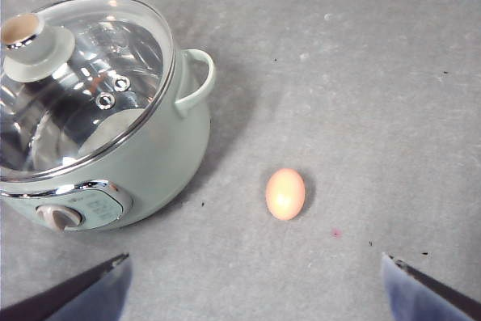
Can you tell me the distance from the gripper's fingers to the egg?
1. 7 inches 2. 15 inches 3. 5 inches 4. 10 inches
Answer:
4. 10 inches
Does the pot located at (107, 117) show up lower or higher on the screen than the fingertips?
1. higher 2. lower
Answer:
1. higher
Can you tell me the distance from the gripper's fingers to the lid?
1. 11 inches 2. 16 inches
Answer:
2. 16 inches
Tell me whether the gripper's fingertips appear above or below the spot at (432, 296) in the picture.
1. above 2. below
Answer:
1. above
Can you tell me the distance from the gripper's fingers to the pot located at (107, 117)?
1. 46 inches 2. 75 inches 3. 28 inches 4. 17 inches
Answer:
4. 17 inches
